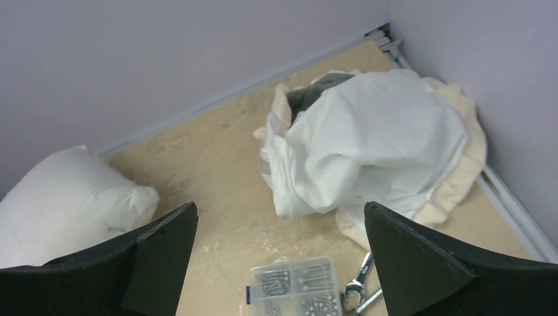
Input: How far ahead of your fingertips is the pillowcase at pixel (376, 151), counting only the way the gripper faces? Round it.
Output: around 21 centimetres
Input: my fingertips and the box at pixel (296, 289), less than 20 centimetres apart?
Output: nope
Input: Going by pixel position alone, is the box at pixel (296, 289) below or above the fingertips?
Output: below
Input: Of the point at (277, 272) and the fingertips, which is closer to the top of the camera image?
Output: the fingertips
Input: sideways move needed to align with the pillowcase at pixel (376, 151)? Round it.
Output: 13 centimetres to the right
